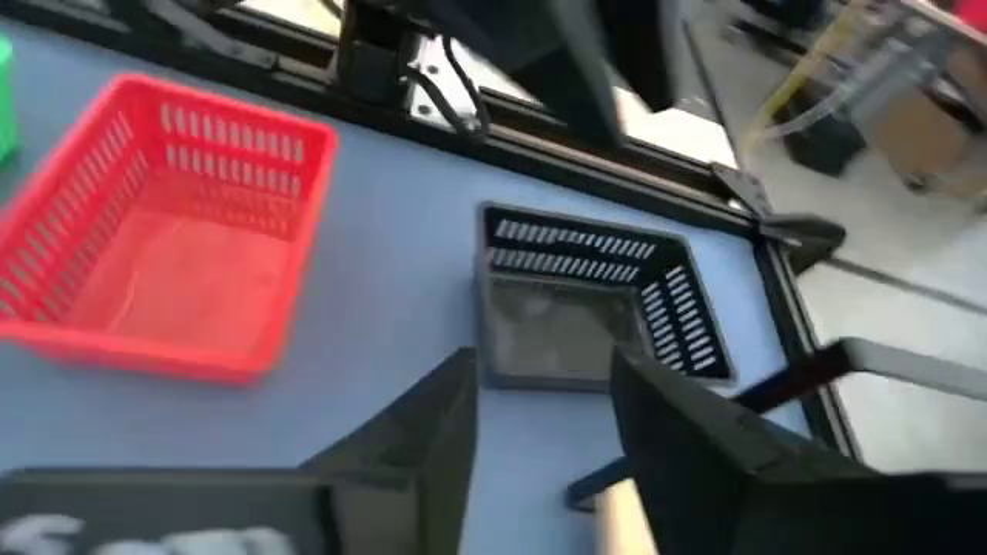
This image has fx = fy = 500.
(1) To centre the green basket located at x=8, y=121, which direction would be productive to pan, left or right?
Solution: Left.
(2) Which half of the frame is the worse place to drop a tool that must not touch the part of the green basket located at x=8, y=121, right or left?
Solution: Left.
